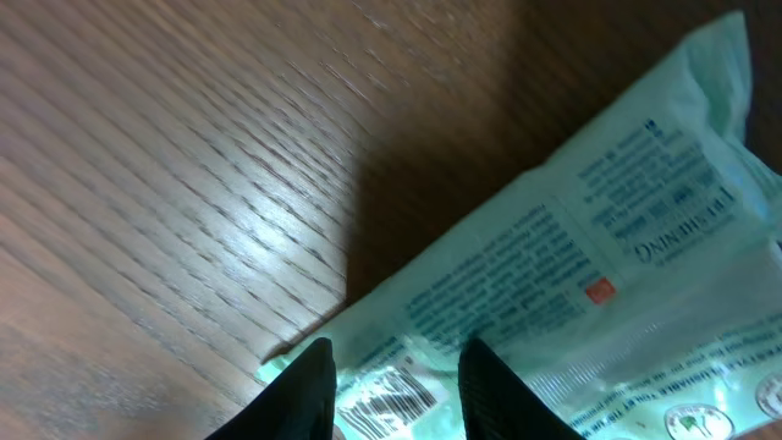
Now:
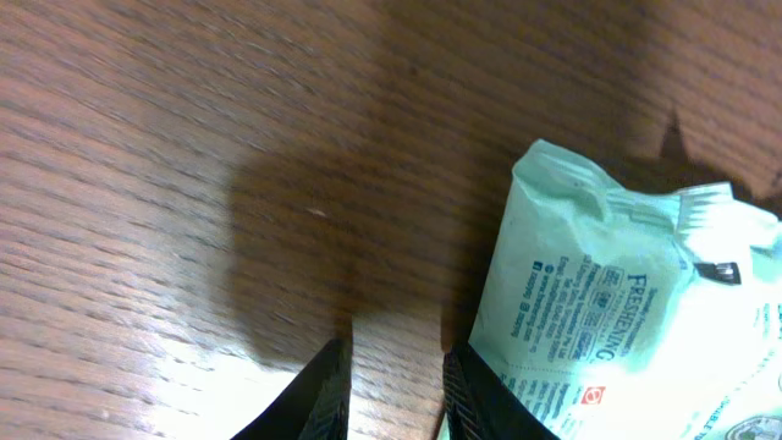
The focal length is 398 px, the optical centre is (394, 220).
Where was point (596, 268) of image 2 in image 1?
moved
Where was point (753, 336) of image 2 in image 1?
out of view
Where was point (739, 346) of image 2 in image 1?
out of view
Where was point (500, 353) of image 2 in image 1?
moved
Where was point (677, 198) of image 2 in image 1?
out of view
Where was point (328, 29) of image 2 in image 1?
out of view
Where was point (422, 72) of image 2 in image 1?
out of view
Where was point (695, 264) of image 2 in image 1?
out of view
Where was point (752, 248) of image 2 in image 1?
out of view
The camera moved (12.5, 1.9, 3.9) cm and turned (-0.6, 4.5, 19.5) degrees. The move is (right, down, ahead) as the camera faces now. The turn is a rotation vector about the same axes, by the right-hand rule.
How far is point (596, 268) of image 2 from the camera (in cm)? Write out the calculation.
In image 1: it moved, so can't triangulate
Depth by eye ≈ 8.3 cm
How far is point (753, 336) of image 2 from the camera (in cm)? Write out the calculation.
In image 1: out of view, so can't triangulate
Depth by eye ≈ 9.5 cm
